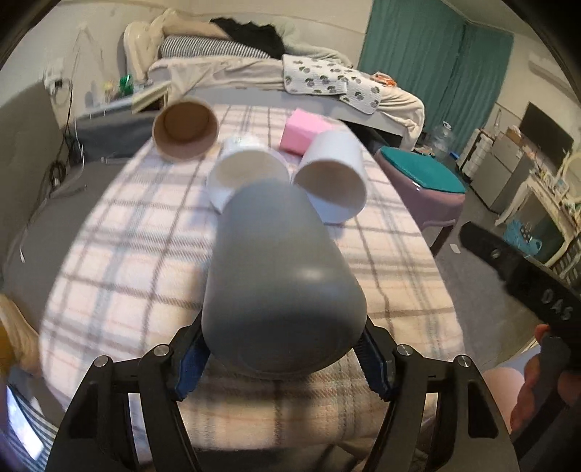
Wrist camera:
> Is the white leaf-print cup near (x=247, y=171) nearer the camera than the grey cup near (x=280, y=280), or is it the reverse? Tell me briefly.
I'd say the grey cup.
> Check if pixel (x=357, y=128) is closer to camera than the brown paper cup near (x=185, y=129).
No.
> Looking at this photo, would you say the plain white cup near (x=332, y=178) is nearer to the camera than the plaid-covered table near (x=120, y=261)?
No.
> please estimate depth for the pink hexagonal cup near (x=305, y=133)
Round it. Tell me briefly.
About 10 inches.
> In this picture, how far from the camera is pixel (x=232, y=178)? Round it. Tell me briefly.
Roughly 7 inches from the viewpoint.
